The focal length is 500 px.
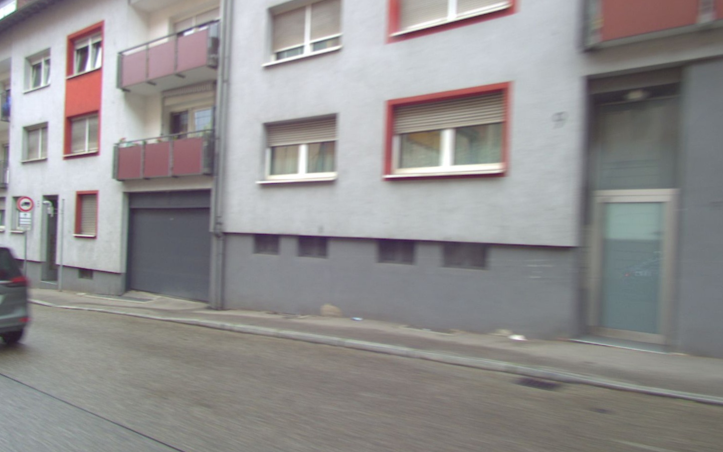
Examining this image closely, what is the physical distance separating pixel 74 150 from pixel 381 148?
1280 centimetres

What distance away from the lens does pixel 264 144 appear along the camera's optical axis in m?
12.0

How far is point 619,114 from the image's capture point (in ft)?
28.6

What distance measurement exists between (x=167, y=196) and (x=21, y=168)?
9.53 m

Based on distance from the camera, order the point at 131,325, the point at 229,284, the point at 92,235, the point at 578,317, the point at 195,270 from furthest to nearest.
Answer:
the point at 92,235 → the point at 195,270 → the point at 229,284 → the point at 131,325 → the point at 578,317

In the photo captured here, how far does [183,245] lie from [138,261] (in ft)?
7.32

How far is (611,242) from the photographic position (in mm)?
8700

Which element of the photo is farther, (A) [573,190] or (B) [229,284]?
(B) [229,284]

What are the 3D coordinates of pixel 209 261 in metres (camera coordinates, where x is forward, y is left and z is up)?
(13.16, 4.15, -0.92)

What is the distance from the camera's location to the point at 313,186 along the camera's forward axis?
10950 millimetres

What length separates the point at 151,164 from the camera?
13790mm

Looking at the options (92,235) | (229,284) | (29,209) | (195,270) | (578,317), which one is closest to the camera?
(578,317)

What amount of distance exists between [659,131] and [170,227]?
466 inches

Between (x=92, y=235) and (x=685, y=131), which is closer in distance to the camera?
(x=685, y=131)

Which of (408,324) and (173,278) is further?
(173,278)

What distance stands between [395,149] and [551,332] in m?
4.37

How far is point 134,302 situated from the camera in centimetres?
1413

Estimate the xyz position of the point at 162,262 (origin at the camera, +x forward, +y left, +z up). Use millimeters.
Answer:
(14266, 5942, -1055)

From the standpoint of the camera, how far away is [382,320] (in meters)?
9.99

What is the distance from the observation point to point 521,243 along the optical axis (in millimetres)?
8592

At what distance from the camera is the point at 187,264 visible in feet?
45.0

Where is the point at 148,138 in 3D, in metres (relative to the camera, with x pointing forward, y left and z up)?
(15.62, 6.92, 2.76)

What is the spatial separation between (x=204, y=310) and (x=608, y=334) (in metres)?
9.08
